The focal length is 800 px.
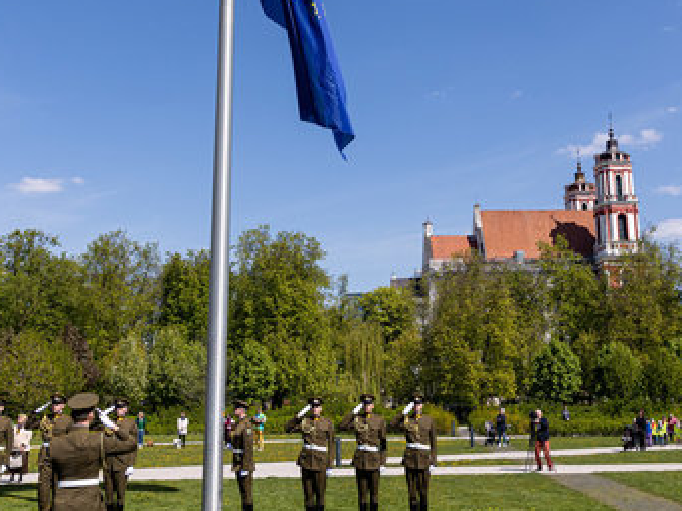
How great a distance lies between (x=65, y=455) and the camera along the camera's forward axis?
331 inches

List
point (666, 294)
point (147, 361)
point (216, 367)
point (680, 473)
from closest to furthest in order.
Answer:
point (216, 367), point (680, 473), point (147, 361), point (666, 294)

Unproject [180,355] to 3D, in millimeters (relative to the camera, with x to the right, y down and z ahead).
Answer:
(-11403, 6964, 58285)

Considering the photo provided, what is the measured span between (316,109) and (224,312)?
3.66 m

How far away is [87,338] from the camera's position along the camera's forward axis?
64956 mm

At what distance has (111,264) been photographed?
7002 centimetres

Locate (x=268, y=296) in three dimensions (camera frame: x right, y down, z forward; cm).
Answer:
(-590, 327, 6651)

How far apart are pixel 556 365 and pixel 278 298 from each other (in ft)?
74.4

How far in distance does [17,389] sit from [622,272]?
50629 millimetres

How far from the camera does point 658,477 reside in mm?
21215

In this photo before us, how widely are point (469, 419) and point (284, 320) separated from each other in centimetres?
1875

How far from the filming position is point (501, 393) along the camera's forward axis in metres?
61.1

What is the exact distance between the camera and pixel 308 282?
67.2 m

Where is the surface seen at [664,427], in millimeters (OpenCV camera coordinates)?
(15673, 8248, 38922)

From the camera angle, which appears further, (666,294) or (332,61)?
(666,294)

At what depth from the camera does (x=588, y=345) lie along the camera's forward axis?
222ft

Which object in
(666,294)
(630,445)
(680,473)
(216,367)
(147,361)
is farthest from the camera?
(666,294)

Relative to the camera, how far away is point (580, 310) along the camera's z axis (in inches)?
2918

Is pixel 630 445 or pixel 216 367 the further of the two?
pixel 630 445

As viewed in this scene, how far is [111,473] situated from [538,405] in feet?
161

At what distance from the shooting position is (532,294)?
75.5 metres

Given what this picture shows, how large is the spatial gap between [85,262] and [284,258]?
1696 centimetres

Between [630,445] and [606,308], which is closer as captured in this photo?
[630,445]
